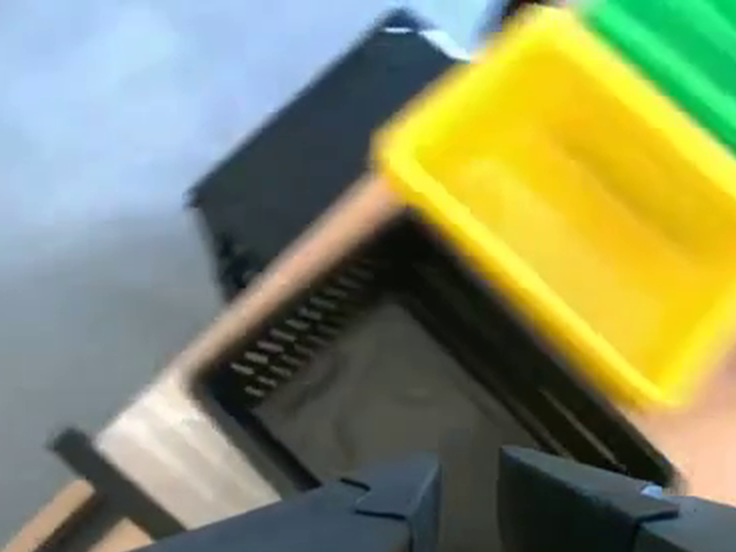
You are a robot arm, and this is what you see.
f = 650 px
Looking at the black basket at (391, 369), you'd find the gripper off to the right in this shot.
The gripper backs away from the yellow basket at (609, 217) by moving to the left.
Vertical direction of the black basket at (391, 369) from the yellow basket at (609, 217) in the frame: down
